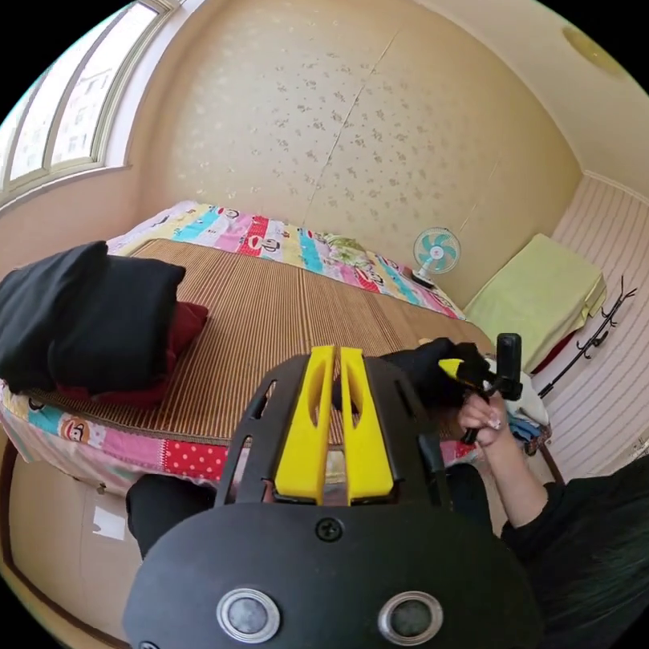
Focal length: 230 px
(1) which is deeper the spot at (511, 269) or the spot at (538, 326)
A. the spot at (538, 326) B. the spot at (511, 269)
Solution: B
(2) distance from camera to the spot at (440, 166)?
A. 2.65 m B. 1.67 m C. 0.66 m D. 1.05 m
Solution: B
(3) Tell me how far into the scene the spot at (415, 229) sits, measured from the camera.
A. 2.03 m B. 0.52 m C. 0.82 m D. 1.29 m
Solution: A
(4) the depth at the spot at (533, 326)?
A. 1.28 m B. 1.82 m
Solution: B
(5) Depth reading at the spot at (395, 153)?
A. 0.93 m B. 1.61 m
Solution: B
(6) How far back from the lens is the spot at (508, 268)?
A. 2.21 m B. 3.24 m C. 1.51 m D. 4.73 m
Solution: A
